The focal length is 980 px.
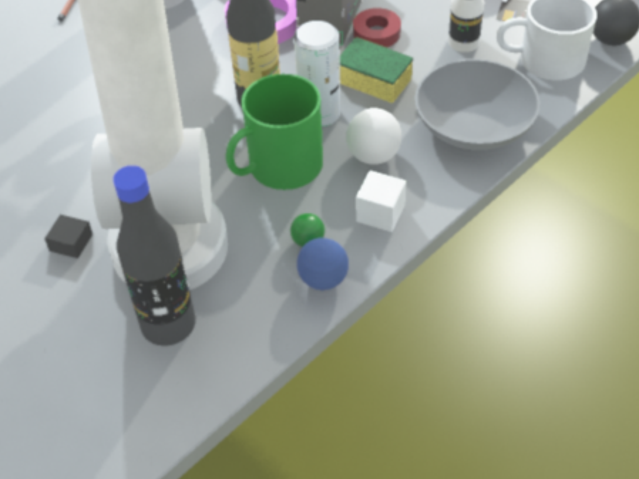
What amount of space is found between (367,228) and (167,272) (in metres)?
0.276

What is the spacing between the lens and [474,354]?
6.097 feet

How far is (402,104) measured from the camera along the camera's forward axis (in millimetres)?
1254

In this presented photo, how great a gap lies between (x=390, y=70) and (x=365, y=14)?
0.469 ft

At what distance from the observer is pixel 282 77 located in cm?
114.3

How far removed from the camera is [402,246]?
3.633 feet

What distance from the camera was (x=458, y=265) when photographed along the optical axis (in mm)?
1993

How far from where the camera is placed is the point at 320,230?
108.8 centimetres

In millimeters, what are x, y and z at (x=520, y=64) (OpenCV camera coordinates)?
(267, -233, 1295)

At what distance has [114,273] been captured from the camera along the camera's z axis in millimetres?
1096

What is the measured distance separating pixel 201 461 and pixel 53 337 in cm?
75.5

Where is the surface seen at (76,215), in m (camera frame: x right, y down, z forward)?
(-0.289, -0.029, 1.153)

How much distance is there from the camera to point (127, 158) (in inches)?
37.81

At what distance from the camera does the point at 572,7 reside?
127.4 centimetres

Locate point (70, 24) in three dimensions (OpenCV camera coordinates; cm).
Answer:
(-35.7, -30.8, 138.1)

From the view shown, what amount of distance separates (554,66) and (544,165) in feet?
3.036
